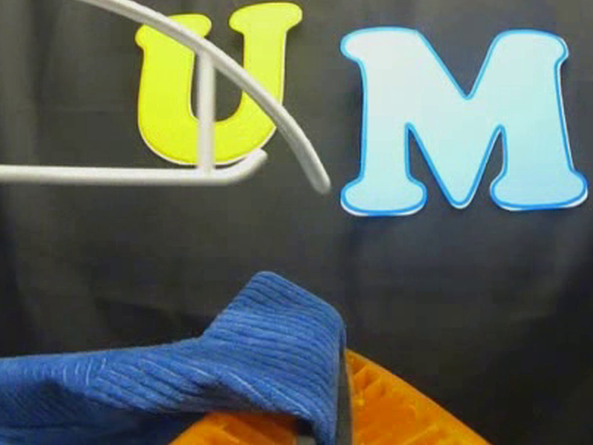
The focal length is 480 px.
distance from camera to pixel <448, 291> (centimetres) = 63.2
depth of pixel <166, 385> (centimetres) = 11.8
pixel <156, 0> range from camera (centimetres) = 74.8
measured depth of pixel <110, 127> (centimetres) = 74.9
pixel <451, 127> z-depth (centimetres) = 61.4
pixel <237, 419> distance from viewpoint (centimetres) = 11.1
pixel <209, 199> distance from lens (centimetres) = 69.2
